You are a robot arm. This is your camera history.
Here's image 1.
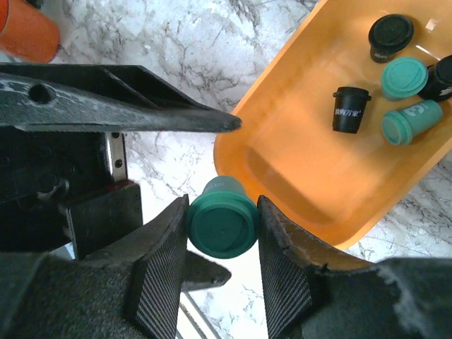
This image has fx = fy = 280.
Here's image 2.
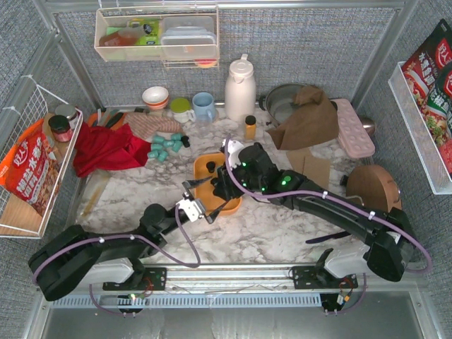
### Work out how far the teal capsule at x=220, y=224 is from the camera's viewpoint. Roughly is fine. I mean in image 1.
123 millimetres or so.

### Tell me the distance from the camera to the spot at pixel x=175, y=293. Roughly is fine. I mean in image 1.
Estimated at 87 millimetres.

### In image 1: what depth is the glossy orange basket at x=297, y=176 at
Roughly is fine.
I'd say 312 millimetres.

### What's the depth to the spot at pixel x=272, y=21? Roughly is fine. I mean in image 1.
Around 336 millimetres.

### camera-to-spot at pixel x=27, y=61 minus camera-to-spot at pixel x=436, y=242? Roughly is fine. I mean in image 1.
My estimate is 198 millimetres.

